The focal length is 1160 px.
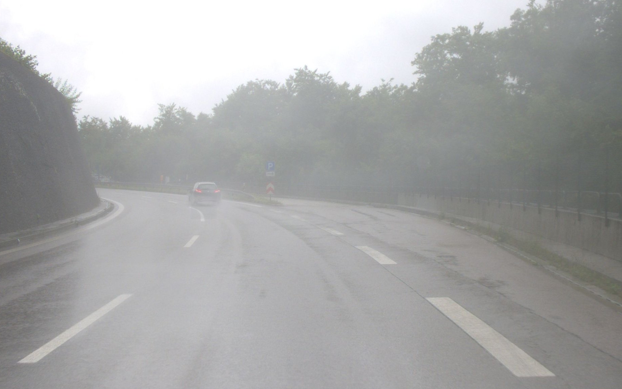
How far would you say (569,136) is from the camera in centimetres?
5427

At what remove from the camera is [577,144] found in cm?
5457

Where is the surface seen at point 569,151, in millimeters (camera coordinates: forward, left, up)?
(54596, -12240, 1999)

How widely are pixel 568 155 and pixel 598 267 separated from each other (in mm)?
36868

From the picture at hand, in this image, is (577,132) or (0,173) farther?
(577,132)

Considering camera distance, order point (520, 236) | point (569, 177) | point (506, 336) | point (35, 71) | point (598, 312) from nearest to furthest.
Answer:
point (506, 336)
point (598, 312)
point (520, 236)
point (35, 71)
point (569, 177)

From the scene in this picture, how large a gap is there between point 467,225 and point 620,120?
8.37 meters

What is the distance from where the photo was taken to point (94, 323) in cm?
1213

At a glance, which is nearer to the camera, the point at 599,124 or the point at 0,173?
the point at 0,173

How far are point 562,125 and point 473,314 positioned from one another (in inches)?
1684

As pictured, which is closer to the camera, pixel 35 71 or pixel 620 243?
pixel 620 243

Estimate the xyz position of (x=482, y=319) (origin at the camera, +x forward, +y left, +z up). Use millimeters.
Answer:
(12666, -1876, -1356)

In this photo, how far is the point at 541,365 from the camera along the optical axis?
30.8ft

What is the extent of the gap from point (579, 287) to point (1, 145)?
22458mm

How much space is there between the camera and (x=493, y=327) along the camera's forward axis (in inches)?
461

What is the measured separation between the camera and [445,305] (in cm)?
1413

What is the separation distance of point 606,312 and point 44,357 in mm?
6504

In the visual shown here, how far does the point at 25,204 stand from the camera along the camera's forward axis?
3556 centimetres

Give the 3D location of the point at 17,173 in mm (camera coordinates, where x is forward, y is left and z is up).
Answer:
(35705, 9072, 642)

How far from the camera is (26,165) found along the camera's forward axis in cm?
3762

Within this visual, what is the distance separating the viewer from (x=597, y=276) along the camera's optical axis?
17154 millimetres

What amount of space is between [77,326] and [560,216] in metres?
16.9

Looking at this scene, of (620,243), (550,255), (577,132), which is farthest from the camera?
(577,132)
